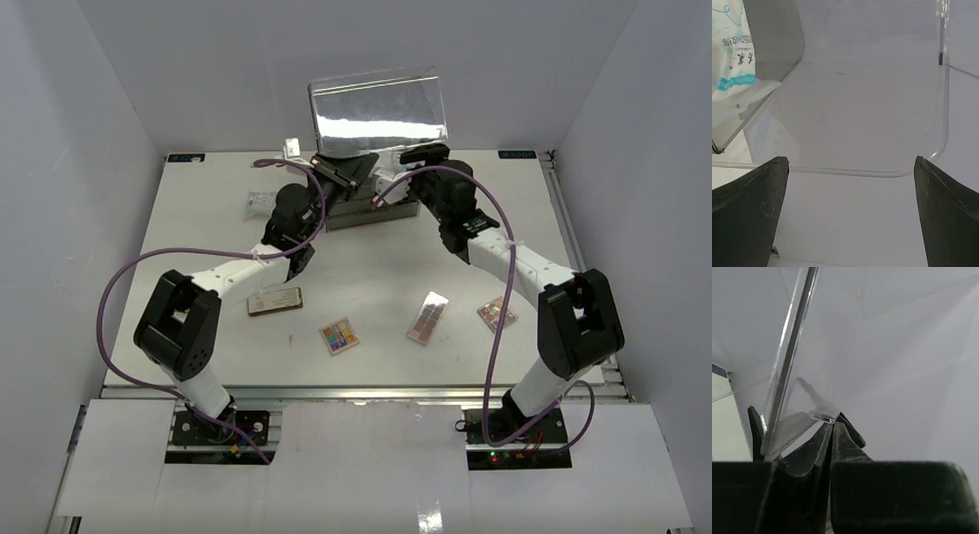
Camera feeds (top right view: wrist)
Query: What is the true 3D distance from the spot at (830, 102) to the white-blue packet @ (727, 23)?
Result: 10.0 centimetres
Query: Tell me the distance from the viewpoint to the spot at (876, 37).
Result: 29.8 centimetres
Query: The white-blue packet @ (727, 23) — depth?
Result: 21.9 centimetres
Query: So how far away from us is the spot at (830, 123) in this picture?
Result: 23.6 centimetres
